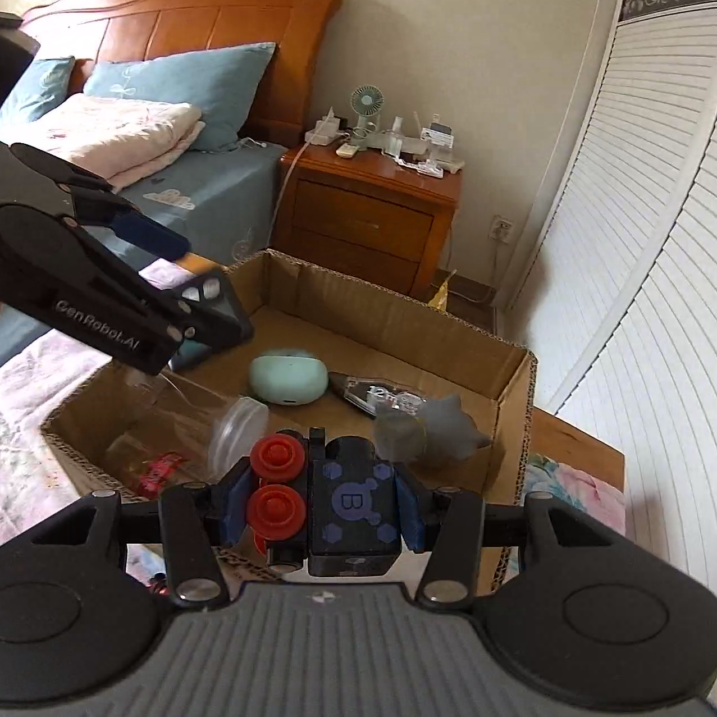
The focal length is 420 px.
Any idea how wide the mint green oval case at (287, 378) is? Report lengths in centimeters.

~6.0cm.

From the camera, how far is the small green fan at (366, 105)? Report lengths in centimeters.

~103.3cm.

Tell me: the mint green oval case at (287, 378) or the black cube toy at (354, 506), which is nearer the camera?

The black cube toy.

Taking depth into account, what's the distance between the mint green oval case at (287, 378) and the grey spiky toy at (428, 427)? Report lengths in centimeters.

~10.6cm.

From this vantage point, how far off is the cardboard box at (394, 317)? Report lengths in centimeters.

~34.8cm.

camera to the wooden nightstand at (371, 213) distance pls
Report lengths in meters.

~1.036m.

